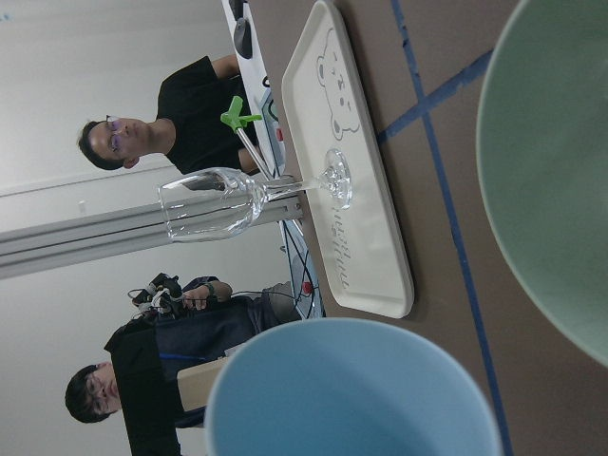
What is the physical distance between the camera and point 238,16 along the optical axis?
1.213m

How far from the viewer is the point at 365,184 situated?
1.447ft

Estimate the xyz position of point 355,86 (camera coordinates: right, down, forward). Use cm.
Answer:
(4.6, -12.8, 39.3)

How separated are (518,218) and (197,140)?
1.615m

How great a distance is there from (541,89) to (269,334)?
15.1 cm

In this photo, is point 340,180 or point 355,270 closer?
point 340,180

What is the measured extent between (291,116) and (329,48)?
167 millimetres

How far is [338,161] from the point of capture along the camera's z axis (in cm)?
48.5

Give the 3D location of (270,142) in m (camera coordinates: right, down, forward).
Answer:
(-0.088, -0.225, 1.137)

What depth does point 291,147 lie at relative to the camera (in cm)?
67.6

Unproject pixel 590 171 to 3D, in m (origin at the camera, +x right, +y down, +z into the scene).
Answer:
(0.119, -0.025, 0.183)

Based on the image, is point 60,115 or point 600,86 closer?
point 600,86

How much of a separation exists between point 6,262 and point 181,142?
46.35 inches

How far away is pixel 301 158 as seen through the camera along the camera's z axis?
1.983 ft

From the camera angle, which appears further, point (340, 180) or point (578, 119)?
point (340, 180)

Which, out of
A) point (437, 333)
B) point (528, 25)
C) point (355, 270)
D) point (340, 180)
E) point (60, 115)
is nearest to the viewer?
point (528, 25)

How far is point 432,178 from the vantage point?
32.8cm

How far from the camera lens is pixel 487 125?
182 millimetres

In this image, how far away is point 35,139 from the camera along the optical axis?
2.375 m

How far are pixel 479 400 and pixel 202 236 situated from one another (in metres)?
0.341

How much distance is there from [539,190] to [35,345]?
2.632 m

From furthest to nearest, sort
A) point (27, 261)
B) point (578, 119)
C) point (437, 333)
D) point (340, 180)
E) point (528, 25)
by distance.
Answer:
point (27, 261), point (340, 180), point (437, 333), point (578, 119), point (528, 25)

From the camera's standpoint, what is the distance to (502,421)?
31.3 centimetres
